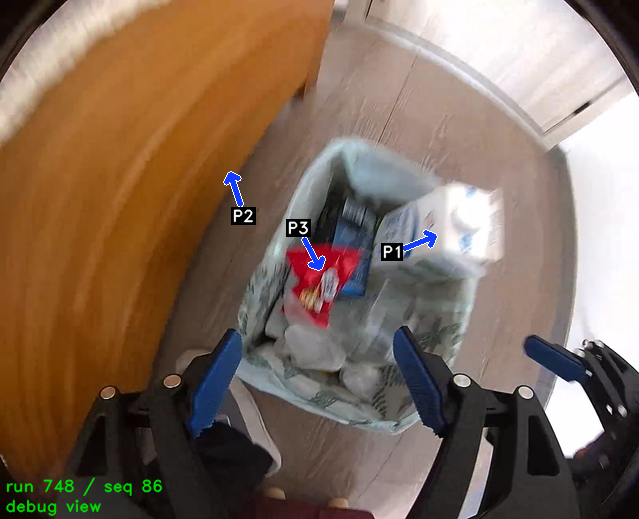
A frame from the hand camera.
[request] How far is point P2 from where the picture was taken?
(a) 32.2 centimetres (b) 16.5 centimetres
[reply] (a) 32.2 centimetres
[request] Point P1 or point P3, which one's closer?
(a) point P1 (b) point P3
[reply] (a) point P1
